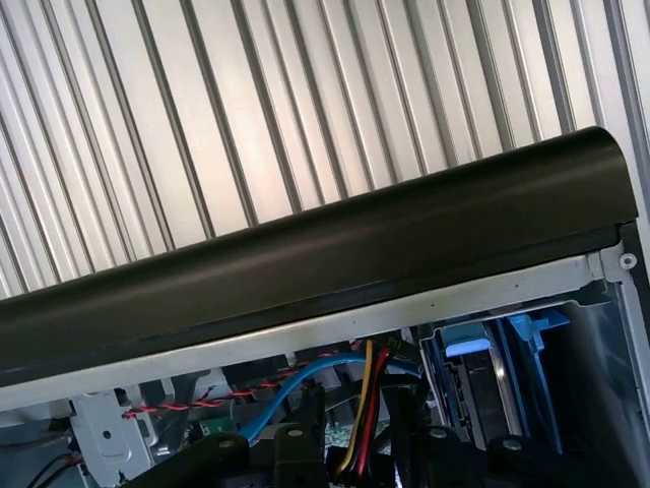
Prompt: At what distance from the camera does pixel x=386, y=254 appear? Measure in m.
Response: 0.140 m.

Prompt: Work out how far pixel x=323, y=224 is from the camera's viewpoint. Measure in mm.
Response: 147 mm.

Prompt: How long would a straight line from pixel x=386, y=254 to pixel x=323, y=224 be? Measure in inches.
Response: 1.0 in.

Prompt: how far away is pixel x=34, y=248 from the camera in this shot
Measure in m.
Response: 0.377 m.

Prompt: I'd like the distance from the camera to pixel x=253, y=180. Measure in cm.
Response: 32.4 cm.

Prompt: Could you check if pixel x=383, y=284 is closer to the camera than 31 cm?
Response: Yes.

